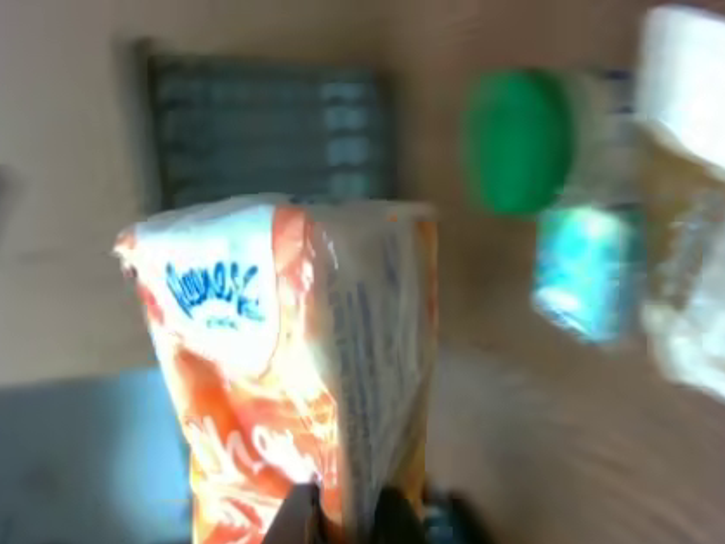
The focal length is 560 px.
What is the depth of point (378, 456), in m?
0.079
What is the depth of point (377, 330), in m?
0.078
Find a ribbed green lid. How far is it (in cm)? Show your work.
Location: (521, 137)
Edge pixels: (521, 70), (521, 213)
Apparent size = 213 - 70 = 143 px
Real size ≈ 6.1 cm
Distance = focal length × real size / apparent size = 560 × 6.1 / 143 = 23.9 cm
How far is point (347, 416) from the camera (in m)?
0.074
